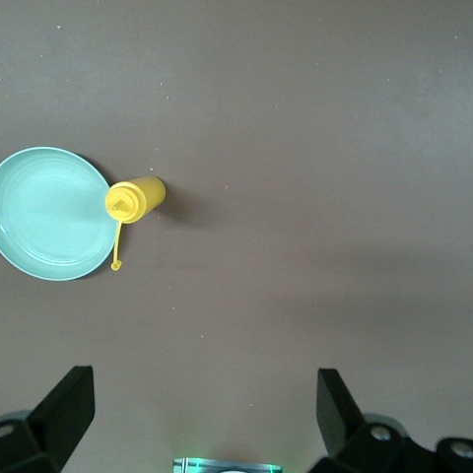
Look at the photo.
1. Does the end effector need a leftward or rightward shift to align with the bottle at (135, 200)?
Left.
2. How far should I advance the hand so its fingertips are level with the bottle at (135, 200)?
270 millimetres.
